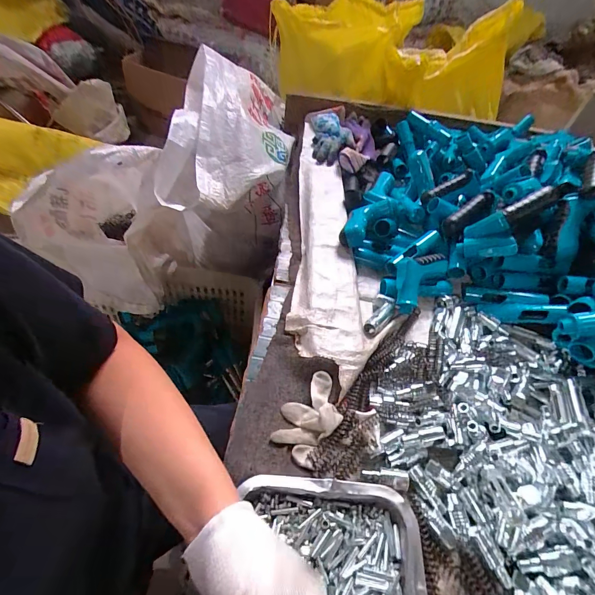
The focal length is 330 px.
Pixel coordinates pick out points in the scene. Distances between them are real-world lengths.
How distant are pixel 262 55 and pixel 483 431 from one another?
87.94 inches

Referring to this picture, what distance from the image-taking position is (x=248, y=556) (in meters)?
0.23

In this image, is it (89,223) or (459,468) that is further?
(89,223)

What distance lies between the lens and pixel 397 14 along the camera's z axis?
98.1cm

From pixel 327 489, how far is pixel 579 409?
1.147 ft

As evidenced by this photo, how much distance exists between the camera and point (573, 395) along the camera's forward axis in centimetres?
44.5

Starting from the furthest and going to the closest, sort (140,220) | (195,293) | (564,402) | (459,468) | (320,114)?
(195,293) → (320,114) → (140,220) → (564,402) → (459,468)

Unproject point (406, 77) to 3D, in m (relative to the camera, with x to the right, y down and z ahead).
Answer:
(0.306, -0.617, 0.941)

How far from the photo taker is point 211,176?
2.091 feet

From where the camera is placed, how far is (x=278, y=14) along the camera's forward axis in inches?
33.67

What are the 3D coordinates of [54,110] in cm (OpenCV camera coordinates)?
(-114.9, -88.1, 158.0)

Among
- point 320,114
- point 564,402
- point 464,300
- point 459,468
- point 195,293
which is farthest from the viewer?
point 195,293

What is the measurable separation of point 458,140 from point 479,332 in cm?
48.1

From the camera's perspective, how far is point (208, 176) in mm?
636

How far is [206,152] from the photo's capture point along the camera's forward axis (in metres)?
0.64

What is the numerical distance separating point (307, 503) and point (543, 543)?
0.24 meters

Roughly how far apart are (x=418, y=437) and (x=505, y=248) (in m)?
0.33

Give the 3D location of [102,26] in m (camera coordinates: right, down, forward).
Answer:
(-1.076, -1.495, 1.849)

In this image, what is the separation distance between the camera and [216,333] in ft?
3.23

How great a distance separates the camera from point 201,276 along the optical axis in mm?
878

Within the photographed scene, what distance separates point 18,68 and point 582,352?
86.60 inches

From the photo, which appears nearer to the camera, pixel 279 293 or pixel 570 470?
pixel 570 470

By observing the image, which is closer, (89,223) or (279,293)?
(279,293)
